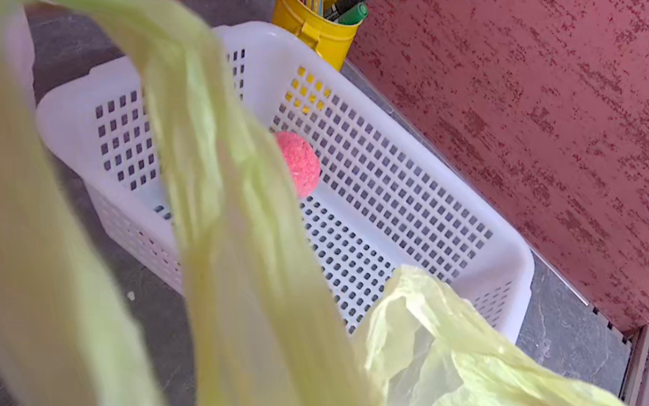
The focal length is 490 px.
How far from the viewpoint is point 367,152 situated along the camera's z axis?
0.52m

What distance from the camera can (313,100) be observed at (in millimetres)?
532

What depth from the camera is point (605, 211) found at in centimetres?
65.5

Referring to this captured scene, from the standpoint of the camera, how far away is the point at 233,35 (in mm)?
491

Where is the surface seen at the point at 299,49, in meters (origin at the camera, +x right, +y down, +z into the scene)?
(-0.018, -0.135, 0.523)

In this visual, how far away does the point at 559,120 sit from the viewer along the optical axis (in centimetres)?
66.3

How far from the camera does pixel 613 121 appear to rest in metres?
0.62

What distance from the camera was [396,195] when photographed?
0.52 meters

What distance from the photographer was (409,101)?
31.91 inches

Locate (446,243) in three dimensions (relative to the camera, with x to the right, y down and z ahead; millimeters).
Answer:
(131, 40, 510)

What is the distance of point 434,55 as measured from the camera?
757 mm

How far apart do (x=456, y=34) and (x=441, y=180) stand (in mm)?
315

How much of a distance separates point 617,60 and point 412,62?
29.6 centimetres

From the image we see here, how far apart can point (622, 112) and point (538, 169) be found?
0.14 meters

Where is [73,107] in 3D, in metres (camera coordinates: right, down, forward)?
(-0.157, -0.053, 0.376)
